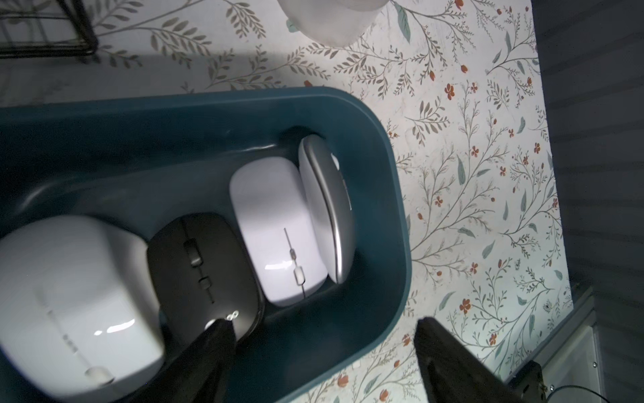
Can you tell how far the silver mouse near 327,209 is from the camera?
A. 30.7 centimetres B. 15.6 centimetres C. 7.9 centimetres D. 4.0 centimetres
B.
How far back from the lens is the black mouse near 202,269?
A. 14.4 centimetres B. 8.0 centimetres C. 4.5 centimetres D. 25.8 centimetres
A.
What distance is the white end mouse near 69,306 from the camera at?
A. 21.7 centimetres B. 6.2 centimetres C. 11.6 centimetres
C.
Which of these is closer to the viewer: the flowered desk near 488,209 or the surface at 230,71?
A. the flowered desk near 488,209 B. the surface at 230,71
B.
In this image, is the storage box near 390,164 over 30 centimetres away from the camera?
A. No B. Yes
A.
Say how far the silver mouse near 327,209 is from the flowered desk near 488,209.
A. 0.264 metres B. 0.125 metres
A.
